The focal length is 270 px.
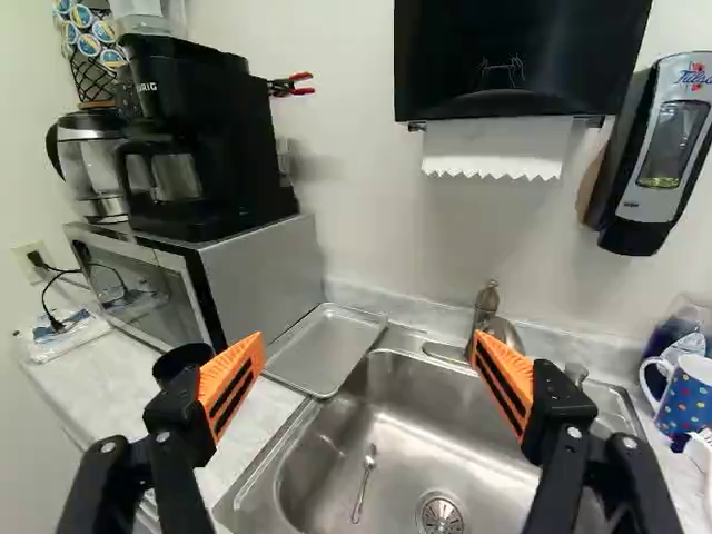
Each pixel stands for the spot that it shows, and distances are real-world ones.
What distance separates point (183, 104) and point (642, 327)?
998 millimetres

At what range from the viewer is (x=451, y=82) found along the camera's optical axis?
36.7 centimetres

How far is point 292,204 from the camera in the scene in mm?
705

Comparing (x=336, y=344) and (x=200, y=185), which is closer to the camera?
(x=200, y=185)

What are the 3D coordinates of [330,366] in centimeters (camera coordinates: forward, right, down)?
(64.9, -8.5, 21.4)

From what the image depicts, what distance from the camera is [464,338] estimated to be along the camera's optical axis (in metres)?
0.728

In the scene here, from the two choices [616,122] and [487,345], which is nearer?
[487,345]

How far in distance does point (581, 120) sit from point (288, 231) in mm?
613

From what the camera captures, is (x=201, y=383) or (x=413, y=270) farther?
(x=413, y=270)

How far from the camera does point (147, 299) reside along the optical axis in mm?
580

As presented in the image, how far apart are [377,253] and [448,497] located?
2.012 feet

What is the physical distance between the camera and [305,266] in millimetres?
753

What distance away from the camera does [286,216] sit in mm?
685

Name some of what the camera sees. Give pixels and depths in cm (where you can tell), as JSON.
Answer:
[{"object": "faucet", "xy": [485, 312], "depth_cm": 58.1}, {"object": "shallow metal tray", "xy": [326, 346], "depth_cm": 71.9}, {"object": "paper towel dispenser", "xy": [517, 62], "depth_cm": 32.3}, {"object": "blue dotted mug", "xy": [685, 396]}, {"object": "steel sink", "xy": [433, 416], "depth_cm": 69.4}, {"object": "black coffee maker", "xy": [189, 139], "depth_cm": 52.6}]

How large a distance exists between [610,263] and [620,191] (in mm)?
186

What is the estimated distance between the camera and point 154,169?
55.9 centimetres

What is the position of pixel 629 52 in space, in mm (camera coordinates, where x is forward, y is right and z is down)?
(279, 293, -252)

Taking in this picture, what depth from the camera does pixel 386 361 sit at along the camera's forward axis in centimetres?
70.8
